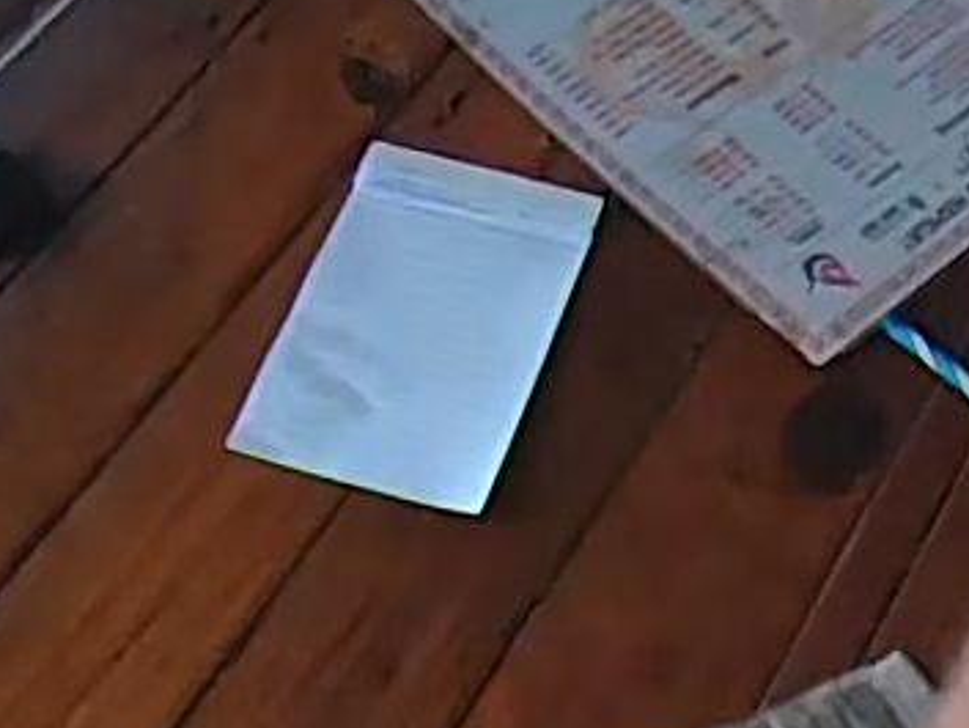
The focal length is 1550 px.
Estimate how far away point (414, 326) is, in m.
0.631
